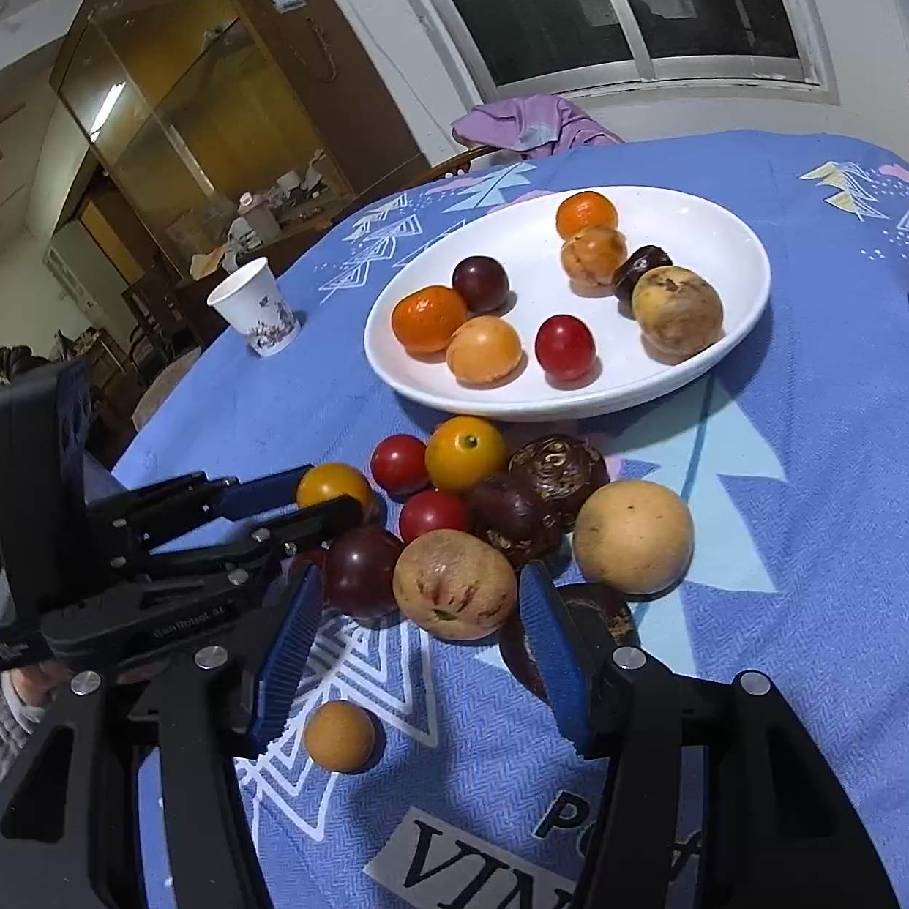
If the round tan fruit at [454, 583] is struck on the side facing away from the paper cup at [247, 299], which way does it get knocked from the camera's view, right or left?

Left.

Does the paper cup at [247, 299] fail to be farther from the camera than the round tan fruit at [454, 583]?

No.

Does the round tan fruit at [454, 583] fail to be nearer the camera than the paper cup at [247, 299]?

No.

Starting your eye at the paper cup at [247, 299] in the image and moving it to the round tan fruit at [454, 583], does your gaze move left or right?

Right.

